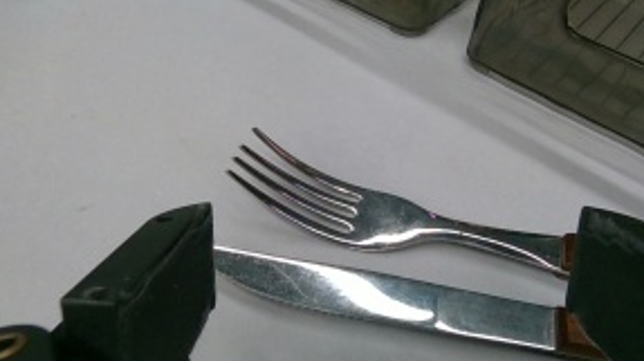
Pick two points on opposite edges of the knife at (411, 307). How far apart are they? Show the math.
True span ~ 1.3 cm
Endpoints: (408, 326), (417, 282)
Span in pixels = sqrt((417 - 408)**2 + (326 - 282)**2) = 45 px
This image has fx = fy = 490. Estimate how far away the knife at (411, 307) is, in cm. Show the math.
Distance = focal length * true span / span in pixels = 490 * 1.3 / 45 = 14.2 cm
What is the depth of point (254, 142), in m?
0.181
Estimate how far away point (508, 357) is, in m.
0.132
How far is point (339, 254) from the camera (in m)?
0.152
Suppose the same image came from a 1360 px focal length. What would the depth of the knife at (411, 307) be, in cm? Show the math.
Distance = focal length * true span / span in pixels = 1360 * 1.3 / 45 = 39.3 cm
